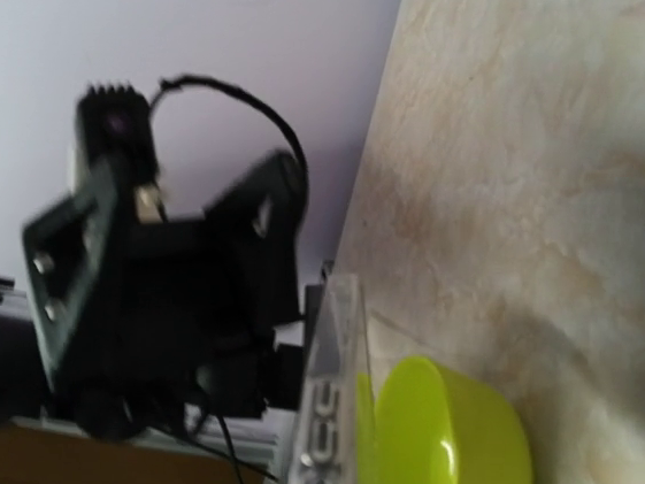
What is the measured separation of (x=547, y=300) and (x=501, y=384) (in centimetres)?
5.1

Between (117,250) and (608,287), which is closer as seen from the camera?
(117,250)

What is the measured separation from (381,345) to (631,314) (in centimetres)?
28.1

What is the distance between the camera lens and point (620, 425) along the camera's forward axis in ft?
0.626

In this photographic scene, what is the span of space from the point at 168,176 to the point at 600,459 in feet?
1.926

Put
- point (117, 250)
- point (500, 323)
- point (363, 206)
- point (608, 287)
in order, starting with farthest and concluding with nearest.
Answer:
point (363, 206), point (500, 323), point (608, 287), point (117, 250)

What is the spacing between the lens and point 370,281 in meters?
0.530

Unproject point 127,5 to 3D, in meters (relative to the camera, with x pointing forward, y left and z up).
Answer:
(0.598, 0.214, 0.260)

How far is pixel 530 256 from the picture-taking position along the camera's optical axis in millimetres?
274

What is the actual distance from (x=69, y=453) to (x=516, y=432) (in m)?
1.608

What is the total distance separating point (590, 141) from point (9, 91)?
0.620m

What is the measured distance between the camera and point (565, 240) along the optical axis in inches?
9.78

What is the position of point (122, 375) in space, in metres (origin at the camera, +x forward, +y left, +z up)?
(0.215, 0.077, -0.051)

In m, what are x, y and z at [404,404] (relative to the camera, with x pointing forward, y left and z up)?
(0.292, -0.042, -0.082)

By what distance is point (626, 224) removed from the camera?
21.0 centimetres

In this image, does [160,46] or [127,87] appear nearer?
[127,87]

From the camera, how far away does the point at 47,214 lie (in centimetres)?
20.6

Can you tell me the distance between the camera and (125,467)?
1.539 meters

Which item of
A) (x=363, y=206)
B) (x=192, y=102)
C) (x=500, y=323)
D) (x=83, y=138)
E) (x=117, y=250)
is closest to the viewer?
(x=117, y=250)

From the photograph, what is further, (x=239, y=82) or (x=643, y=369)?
(x=239, y=82)

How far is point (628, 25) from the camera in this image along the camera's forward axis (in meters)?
0.222

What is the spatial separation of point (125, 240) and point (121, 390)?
0.312ft

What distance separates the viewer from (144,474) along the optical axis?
154.6cm
